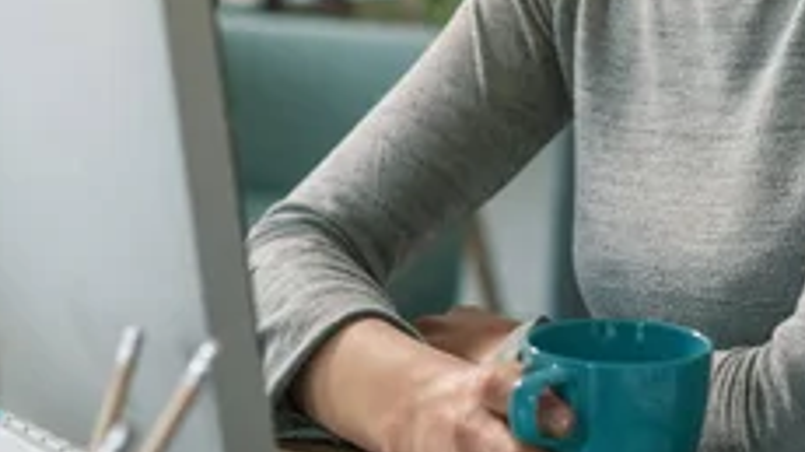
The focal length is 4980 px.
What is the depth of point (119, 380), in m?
1.998
